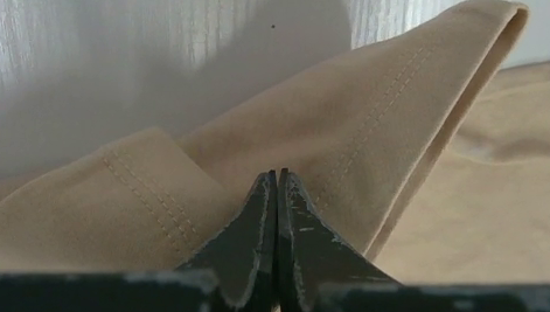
need distance the spot at pixel (318, 122) to the spot at pixel (28, 124)
(Unit: cm) Return JSON.
Answer:
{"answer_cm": 9.6}
please estimate depth for the spot at pixel (318, 122)
(Unit: cm) Return JSON.
Answer:
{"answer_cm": 17.1}
The spot at pixel (342, 199) and the spot at pixel (96, 150): distance in cm? Return JSON.
Answer:
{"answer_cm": 8.8}
For the spot at pixel (492, 269) and the spot at pixel (96, 150), which is farther from the camera? Return JSON.
Answer:
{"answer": "spot at pixel (492, 269)"}
How far into the scene is the spot at pixel (224, 8), counting from the camera in cm? Return JSON.
Answer:
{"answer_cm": 17.4}
What's the depth to the spot at pixel (342, 199) in cm? Return JSON.
Answer:
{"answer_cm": 15.7}
